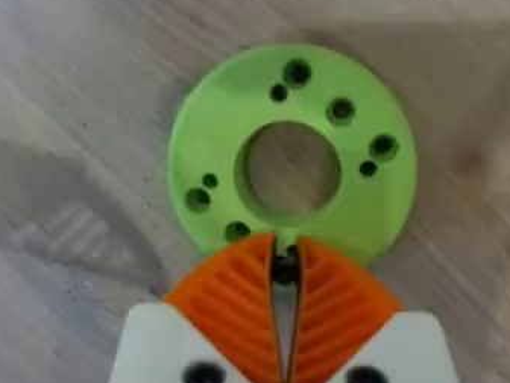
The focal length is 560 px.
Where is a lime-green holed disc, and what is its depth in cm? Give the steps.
Position in the image: (281, 84)
Edge pixels: (171, 143), (415, 158)
Size in the image = sqrt((415 - 171)**2 + (158 - 143)**2) = 244 px
Actual size ~ 8.8 cm
Distance from the camera = focal length * actual size / size in the image = 560 * 8.8 / 244 = 20.2 cm
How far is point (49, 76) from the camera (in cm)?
22.0
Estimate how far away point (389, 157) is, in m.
0.203
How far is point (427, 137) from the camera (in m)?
0.206
